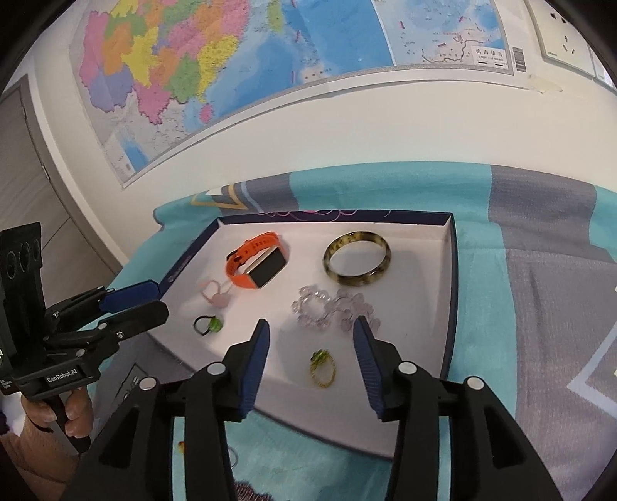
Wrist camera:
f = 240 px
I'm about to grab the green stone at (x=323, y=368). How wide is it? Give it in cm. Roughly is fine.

around 2cm

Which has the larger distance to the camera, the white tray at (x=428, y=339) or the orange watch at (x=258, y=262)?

the orange watch

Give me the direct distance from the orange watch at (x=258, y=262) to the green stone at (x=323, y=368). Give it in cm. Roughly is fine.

around 11cm

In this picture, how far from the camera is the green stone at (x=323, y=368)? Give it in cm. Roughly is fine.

around 15cm

